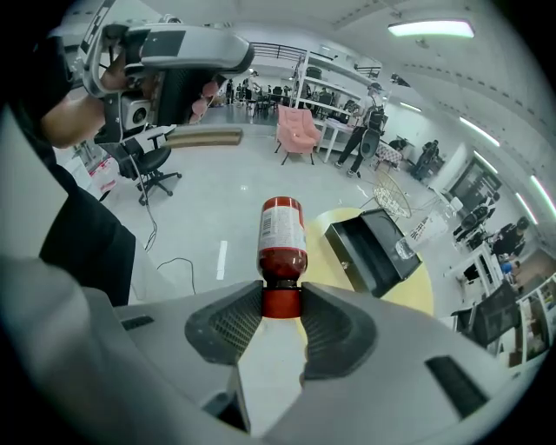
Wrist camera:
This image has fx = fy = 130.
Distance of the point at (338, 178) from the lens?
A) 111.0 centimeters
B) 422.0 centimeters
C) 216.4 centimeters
C) 216.4 centimeters
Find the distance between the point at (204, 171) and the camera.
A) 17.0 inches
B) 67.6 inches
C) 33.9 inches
B) 67.6 inches
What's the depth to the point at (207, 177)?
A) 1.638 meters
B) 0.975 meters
A) 1.638 meters
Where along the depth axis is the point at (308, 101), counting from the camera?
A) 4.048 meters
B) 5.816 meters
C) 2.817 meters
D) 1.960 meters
D) 1.960 meters
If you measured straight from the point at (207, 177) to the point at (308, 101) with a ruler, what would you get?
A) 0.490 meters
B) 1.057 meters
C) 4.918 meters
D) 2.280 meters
D) 2.280 meters
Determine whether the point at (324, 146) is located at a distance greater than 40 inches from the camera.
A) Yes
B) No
A) Yes
